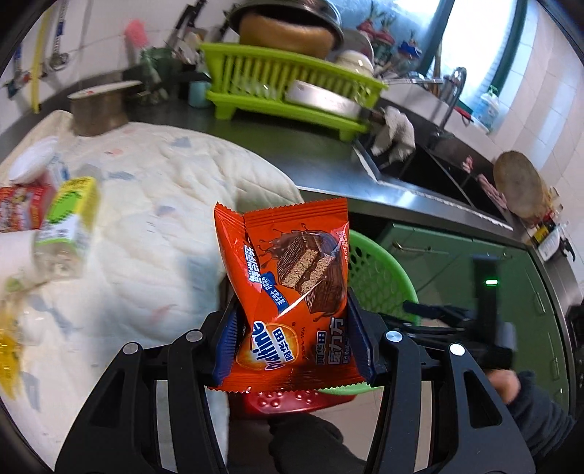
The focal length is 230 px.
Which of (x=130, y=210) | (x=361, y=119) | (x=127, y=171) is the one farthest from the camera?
(x=361, y=119)

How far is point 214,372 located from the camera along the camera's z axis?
63mm

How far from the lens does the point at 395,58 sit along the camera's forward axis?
0.577 meters

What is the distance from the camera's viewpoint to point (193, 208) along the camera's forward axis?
0.778 ft

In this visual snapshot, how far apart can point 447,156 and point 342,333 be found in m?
1.101

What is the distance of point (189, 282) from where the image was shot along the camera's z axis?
0.606 feet

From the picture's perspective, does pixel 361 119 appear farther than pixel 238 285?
Yes

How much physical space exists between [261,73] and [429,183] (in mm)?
664

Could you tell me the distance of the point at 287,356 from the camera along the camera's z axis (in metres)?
0.093

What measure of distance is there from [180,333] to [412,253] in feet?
1.708

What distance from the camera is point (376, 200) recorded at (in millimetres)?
372

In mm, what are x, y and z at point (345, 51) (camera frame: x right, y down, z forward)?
(124, -448, 399)

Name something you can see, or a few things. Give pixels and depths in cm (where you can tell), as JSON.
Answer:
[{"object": "red carton", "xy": [22, 206]}, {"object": "orange snack wrapper", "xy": [292, 292], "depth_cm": 10.0}, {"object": "steel counter", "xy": [329, 157], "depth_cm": 43.0}, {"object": "lime dish rack", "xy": [284, 84], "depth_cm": 39.2}, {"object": "yellow-labelled bottle", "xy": [68, 225]}, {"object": "green mesh bin", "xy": [379, 277]}]

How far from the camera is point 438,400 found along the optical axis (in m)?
0.051

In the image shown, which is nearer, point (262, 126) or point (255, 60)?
point (255, 60)

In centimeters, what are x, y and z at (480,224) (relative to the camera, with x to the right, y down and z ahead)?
(53.7, -3.4, 48.4)

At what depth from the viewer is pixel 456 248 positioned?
1.701ft

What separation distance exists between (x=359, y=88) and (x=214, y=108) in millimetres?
353
